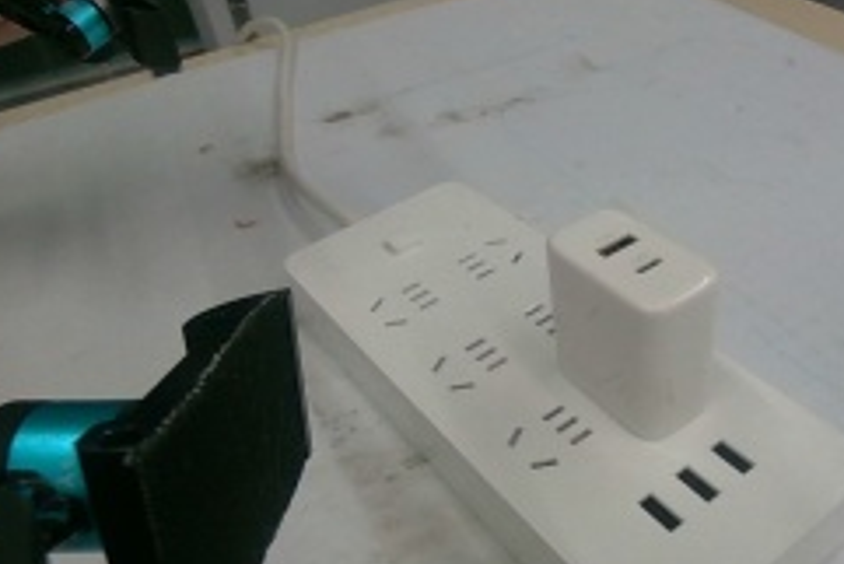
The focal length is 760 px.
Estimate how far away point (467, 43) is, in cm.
52.1
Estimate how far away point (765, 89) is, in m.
0.432
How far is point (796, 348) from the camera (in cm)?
28.1
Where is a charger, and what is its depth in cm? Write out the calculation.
Position in the image: (632, 341)
Opposite edges: (632, 218), (632, 432)
Apparent size = 432 − 218 = 214 px
Real size ≈ 6.1 cm
Distance from the camera = focal length × real size / apparent size = 760 × 6.1 / 214 = 21.7 cm
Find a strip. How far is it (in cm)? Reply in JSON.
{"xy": [691, 537], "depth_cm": 19.5}
